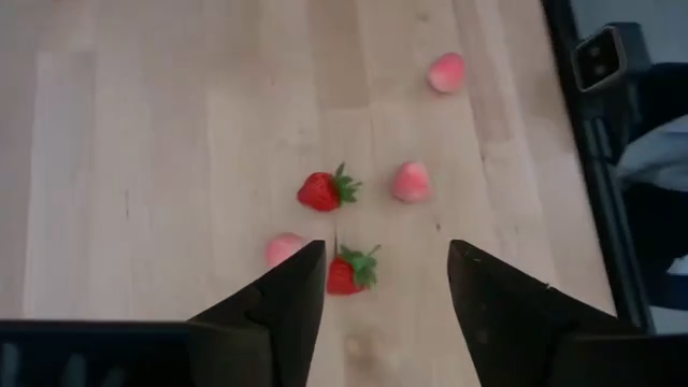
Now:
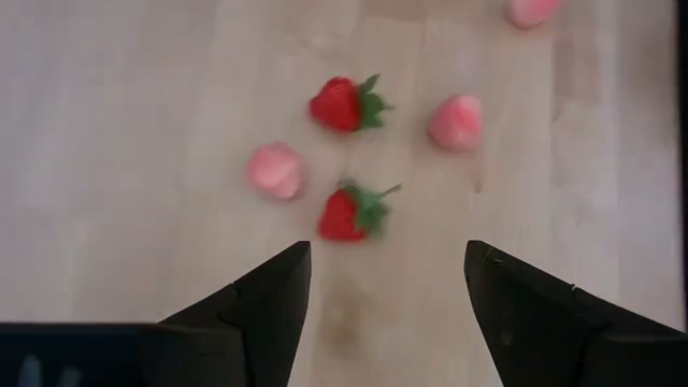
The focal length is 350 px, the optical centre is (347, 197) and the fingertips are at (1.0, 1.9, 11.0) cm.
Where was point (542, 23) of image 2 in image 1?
[459, 87]
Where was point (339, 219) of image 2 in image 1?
[340, 278]
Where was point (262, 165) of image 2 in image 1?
[276, 251]
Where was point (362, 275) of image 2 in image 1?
[368, 315]
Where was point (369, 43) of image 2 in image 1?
[331, 133]
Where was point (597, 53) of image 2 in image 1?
[503, 100]
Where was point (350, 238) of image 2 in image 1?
[353, 291]
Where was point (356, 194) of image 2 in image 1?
[349, 257]
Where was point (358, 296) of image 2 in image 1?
[368, 332]
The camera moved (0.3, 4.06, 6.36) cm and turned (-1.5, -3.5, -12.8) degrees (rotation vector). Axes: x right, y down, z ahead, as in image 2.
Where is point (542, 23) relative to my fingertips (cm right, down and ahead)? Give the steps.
Same point in image 1: (459, 87)
Lens distortion: small
Corrected for the turn = (459, 87) rotated by (1.5, 3.5, 12.8) degrees = (507, 105)
Parallax in y = 105 - 23 = 82 px
Pixels from centre = 105 - 197 = -92 px
Depth = (focal length · move down - pixels from centre · move ahead) / parallax = (350 · 4.06 - (-92) · 6.36) / 82 = (1421 - (-585.12)) / 82 = 2006.12 / 82 = 24.5 cm
Right of the camera ≈ 13.9 cm
Down from the camera ≈ -12.5 cm
From the fingertips = (right, down, depth) - fingertips = (13.9, -12.5, 24.5) - (1.0, 1.9, 11.0) = (12.9, -14.4, 13.5) cm
Between the fingers? no
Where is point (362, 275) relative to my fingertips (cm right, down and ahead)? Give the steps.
Same point in image 1: (368, 315)
Lens distortion: small
Corrected for the turn = (368, 315) rotated by (1.5, 3.5, 12.8) degrees = (364, 309)
Parallax in y = 309 - 275 = 34 px
Pixels from centre = 309 - 197 = 112 px
Depth = (focal length · move down - pixels from centre · move ahead) / parallax = (350 · 4.06 - 112 · 6.36) / 34 = (1421 - 712.32) / 34 = 708.68 / 34 = 20.8 cm
Right of the camera = (x - centre x) · depth / focal length = (362 - 347) · 20.8 / 350 = 0.9 cm
Down from the camera = (y - centre y) · depth / focal length = (275 - 197) · 20.8 / 350 = 4.6 cm
From the fingertips = (right, down, depth) - fingertips = (0.9, 4.6, 20.8) - (1.0, 1.9, 11.0) = (-0.1, 2.7, 9.8) cm
Between the fingers? no
